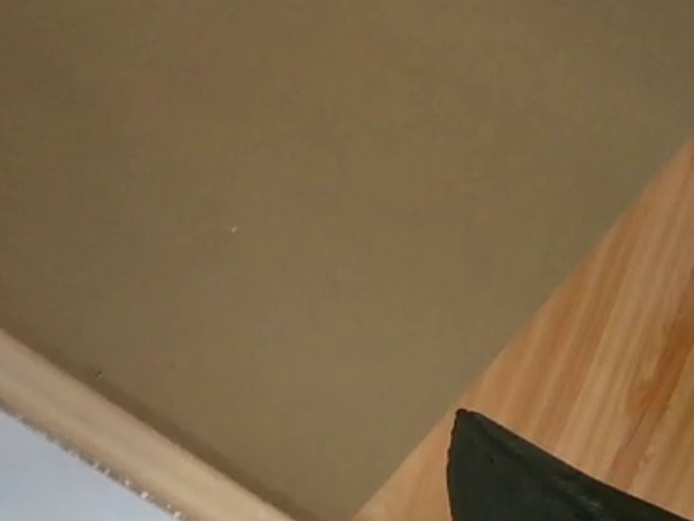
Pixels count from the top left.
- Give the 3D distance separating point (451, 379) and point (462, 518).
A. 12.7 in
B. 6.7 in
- B
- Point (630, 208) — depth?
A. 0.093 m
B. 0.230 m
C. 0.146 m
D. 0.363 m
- D
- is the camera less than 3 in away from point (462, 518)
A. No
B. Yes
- A
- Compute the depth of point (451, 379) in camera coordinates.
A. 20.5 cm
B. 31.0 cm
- B
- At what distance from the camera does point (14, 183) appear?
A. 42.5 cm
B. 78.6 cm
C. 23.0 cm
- C
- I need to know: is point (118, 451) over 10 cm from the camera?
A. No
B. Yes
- B
